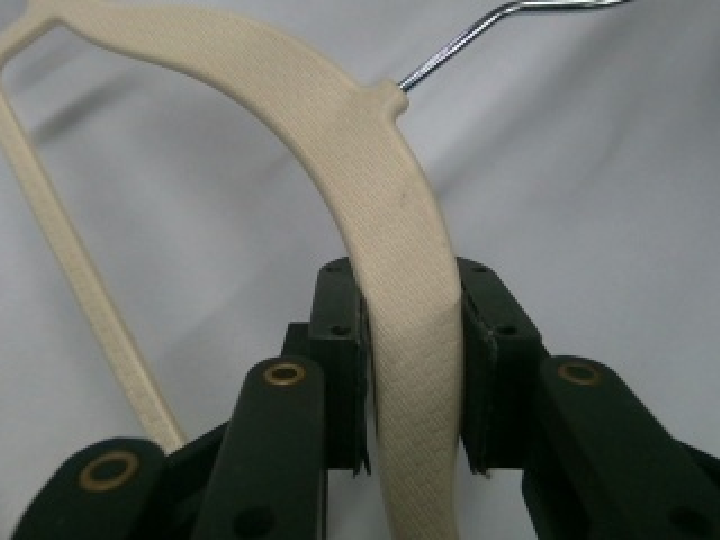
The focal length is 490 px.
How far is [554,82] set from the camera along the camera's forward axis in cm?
15.7

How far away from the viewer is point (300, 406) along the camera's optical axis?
0.202ft

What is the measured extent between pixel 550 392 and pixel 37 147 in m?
0.141

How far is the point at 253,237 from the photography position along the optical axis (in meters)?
0.126

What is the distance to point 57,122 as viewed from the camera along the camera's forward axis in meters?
0.135

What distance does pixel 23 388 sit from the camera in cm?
10.7

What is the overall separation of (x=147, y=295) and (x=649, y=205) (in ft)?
0.456

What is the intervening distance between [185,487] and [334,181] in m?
0.053

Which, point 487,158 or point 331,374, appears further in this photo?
point 487,158

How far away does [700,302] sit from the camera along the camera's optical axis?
0.131 meters

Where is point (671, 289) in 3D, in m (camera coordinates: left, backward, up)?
(-0.083, -0.131, -0.005)

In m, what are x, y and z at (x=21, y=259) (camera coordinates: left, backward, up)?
(0.084, -0.119, 0.003)

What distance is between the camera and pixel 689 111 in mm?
156

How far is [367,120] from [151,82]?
9.2 cm

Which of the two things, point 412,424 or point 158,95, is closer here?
point 412,424

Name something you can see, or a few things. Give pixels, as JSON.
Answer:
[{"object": "wire hook", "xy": [448, 50]}, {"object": "hanger", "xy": [370, 169]}]

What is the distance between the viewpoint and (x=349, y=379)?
7.3 cm

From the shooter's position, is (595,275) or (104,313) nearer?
(104,313)
